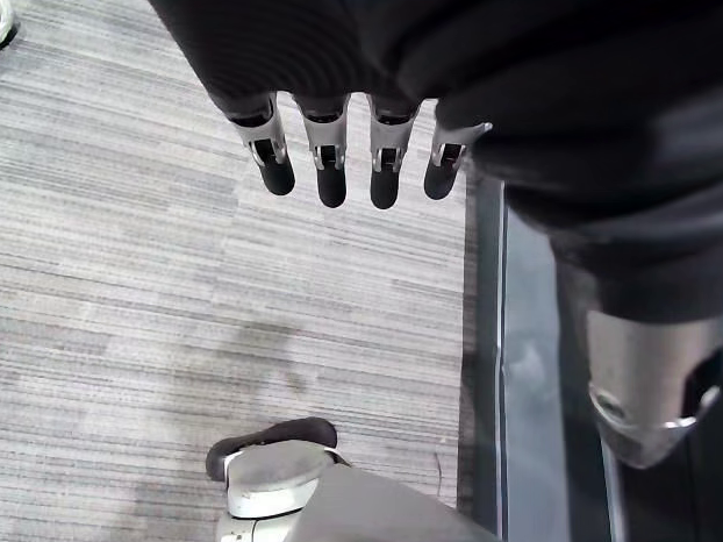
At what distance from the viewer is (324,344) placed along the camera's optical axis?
0.597 metres

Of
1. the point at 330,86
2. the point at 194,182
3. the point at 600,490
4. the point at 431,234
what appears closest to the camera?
the point at 330,86

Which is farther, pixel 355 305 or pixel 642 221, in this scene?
pixel 355 305

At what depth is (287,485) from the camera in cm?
26.8

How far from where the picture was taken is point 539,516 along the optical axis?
0.445 m

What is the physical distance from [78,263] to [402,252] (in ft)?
1.737

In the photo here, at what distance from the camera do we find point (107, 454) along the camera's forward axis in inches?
19.25

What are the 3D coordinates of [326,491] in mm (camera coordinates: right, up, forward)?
(-23, -144, 229)

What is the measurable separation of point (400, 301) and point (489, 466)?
0.967 feet

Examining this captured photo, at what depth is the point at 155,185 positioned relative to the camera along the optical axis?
24.55 inches

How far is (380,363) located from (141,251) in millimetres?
431

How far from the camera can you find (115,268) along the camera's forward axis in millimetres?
567

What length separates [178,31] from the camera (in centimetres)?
7.4

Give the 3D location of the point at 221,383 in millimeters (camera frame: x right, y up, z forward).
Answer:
(-213, -172, 545)

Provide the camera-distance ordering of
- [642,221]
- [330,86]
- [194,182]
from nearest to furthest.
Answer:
[642,221] → [330,86] → [194,182]

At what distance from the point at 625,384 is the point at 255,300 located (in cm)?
56.4

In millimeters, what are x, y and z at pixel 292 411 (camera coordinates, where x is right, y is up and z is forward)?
(-108, -220, 553)

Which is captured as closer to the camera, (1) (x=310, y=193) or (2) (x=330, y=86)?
(2) (x=330, y=86)

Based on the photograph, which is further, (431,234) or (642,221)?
(431,234)

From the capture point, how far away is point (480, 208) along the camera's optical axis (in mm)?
724

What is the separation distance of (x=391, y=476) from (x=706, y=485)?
491mm

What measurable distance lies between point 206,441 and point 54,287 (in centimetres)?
32.1

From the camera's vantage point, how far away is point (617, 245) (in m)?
0.064
